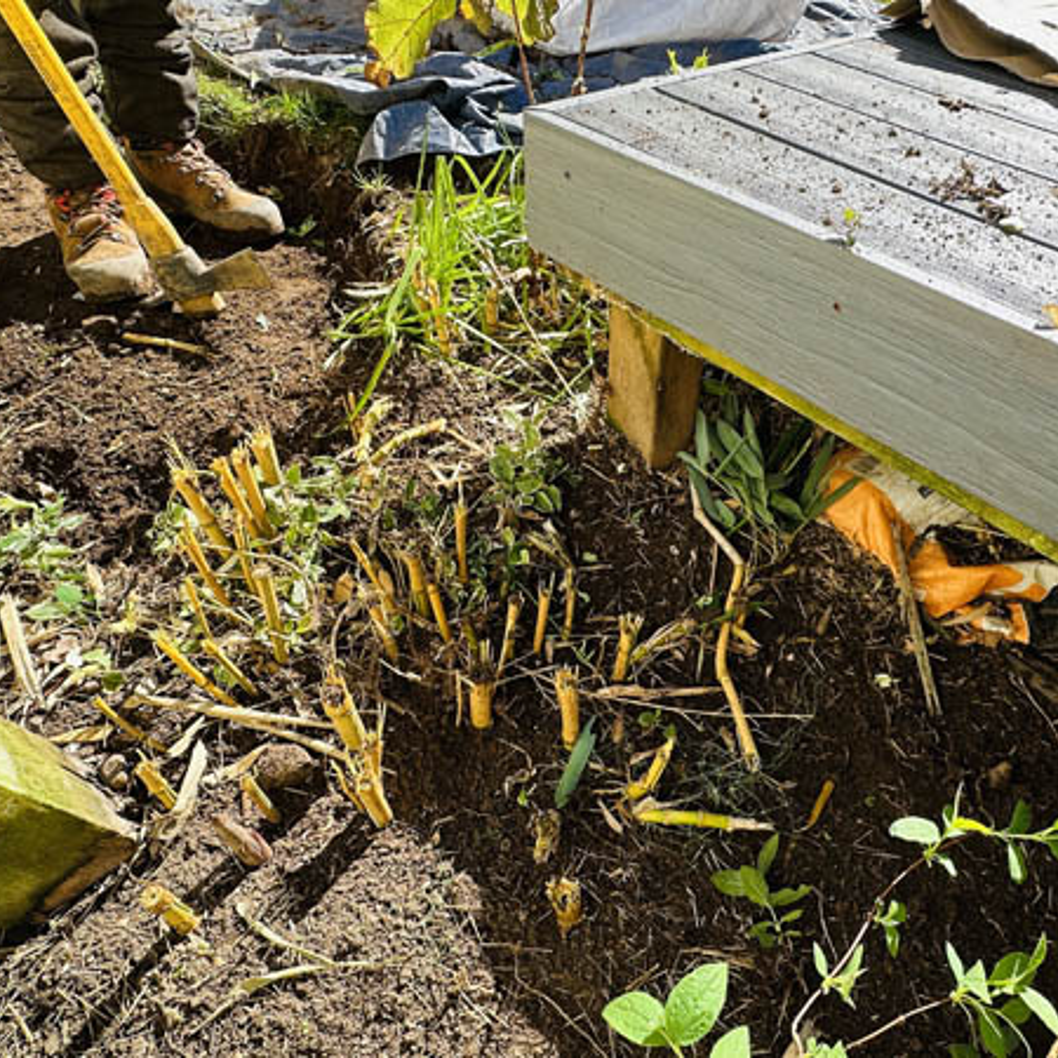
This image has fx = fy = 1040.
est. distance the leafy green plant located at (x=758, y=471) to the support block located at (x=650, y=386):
14.7 centimeters
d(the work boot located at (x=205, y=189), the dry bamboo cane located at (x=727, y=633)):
116.4 centimeters
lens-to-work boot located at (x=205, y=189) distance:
165.7 centimeters
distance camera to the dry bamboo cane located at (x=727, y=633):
110.4 centimeters
